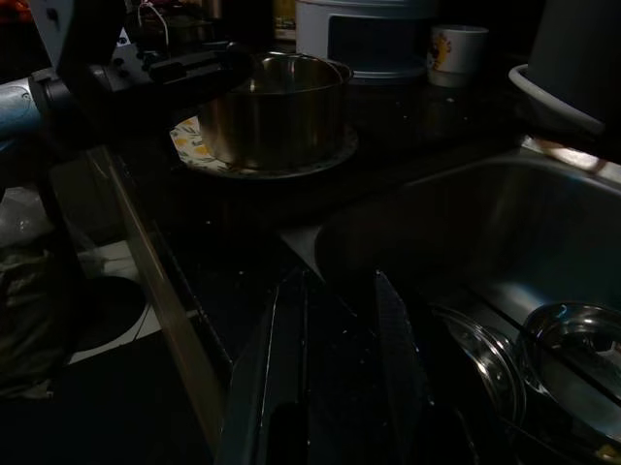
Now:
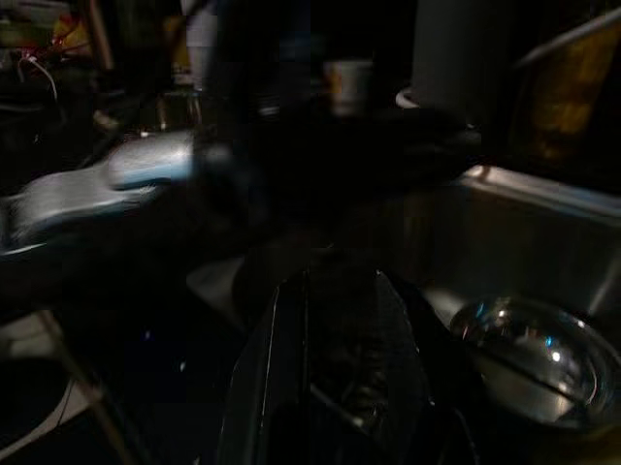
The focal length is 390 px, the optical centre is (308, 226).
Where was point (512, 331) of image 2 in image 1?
[595, 343]
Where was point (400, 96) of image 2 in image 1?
[514, 71]
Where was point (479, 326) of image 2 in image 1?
[557, 330]
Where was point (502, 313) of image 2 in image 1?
[587, 321]
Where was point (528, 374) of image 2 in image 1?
[606, 391]
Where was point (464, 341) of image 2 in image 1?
[537, 341]
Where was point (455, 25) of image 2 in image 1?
out of view
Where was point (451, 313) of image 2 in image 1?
[528, 310]
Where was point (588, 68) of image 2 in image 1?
out of view
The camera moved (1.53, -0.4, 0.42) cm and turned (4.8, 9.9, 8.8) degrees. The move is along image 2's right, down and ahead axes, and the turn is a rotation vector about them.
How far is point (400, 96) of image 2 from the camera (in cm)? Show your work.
Match in image 1: (514, 71)
Lens distortion: small
With the camera's turn undone = (514, 71) rotated by (-4.8, -9.9, -8.8) degrees = (409, 95)
Shift in x = 409 − 400 = 9 px, too small to triangulate
Estimated depth ≈ 54.2 cm
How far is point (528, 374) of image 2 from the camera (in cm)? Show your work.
Match in image 1: (606, 391)
Lens distortion: small
With the camera's turn undone = (606, 391) rotated by (-4.8, -9.9, -8.8) degrees = (540, 370)
Shift in x = 540 − 528 = 12 px
Pixels from centre = 540 − 308 = 232 px
Depth = (focal length × move right − pixels from centre × move ahead) / shift = (390 × 1.53 − 232 × 0.42) / 12 = (596.7 − 97.44) / 12 = 499.26 / 12 = 41.6 cm
